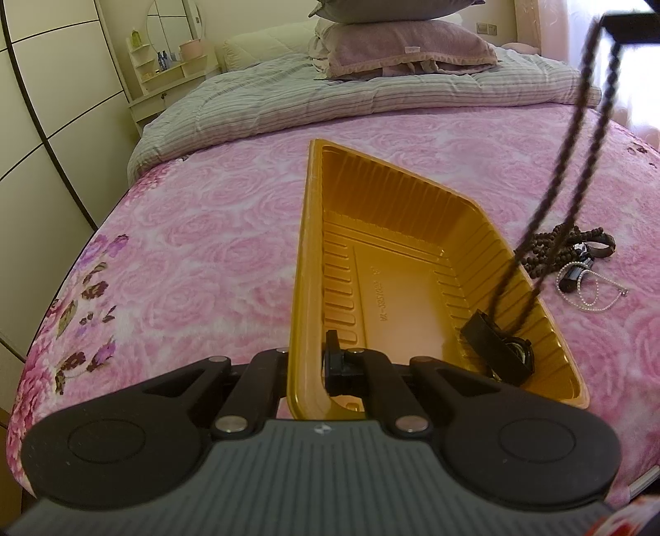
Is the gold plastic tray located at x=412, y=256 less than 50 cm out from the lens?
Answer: yes
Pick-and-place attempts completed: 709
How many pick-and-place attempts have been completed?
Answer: 709 attempts
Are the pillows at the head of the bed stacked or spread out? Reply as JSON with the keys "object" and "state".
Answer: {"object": "pillows", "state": "stacked"}
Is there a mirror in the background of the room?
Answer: Yes, there is a mirror in the background.
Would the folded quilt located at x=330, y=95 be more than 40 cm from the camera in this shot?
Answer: yes
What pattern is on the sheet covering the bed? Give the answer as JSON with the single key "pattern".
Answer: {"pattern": "floral"}
